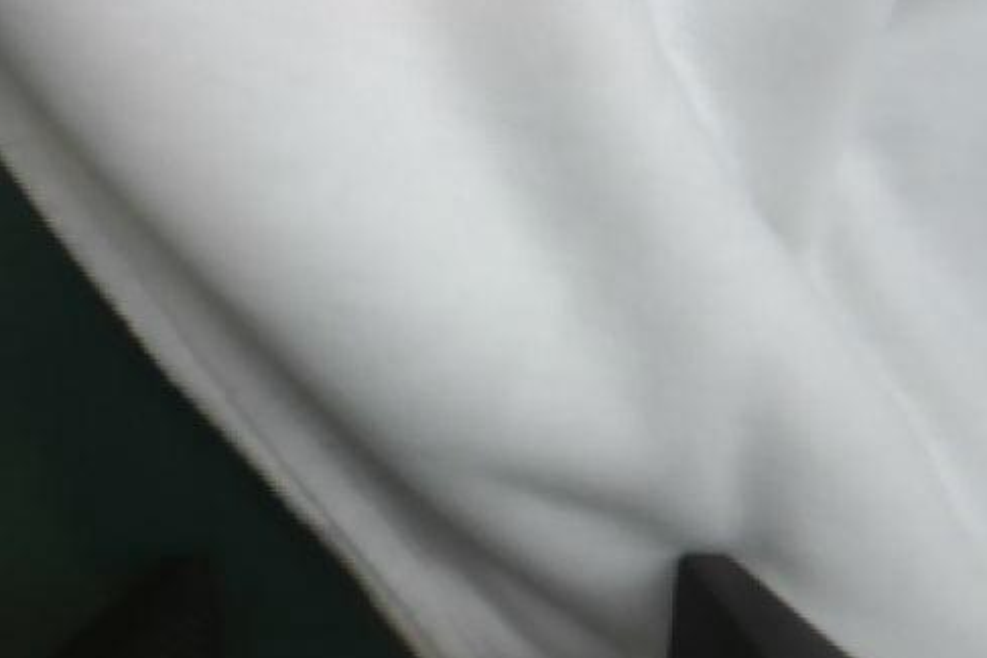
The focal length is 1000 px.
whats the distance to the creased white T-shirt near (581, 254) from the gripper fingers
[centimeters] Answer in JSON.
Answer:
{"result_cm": 4.7}
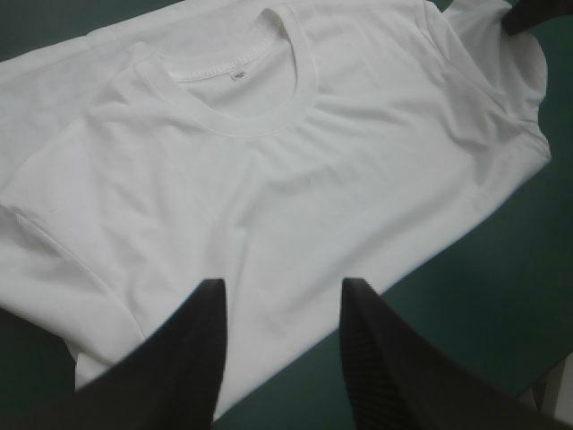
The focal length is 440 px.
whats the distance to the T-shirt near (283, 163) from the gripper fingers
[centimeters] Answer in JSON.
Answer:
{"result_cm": 31.7}
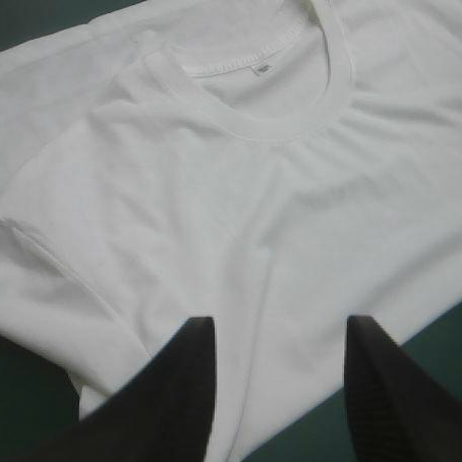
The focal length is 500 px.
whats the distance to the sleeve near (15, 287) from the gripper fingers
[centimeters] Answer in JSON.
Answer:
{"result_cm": 28.2}
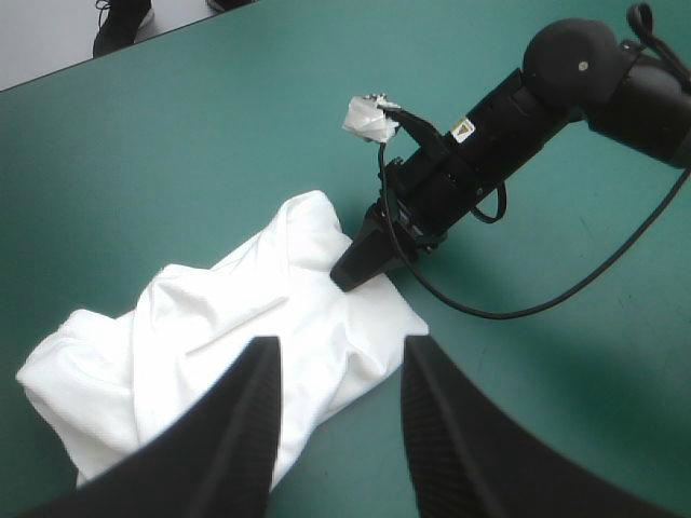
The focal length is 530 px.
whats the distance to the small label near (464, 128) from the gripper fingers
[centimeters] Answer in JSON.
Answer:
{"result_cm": 27.7}
